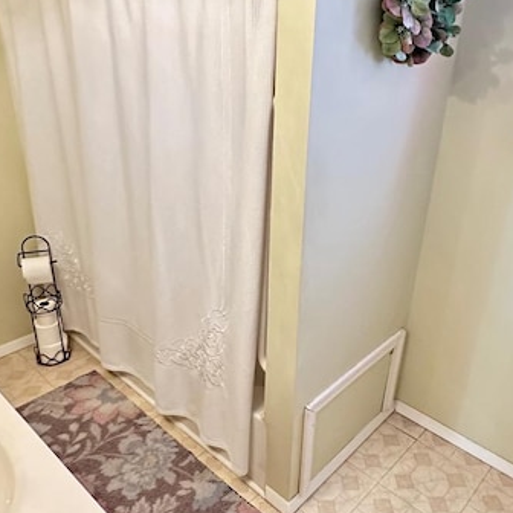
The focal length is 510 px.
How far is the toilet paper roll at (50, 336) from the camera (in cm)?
231.2
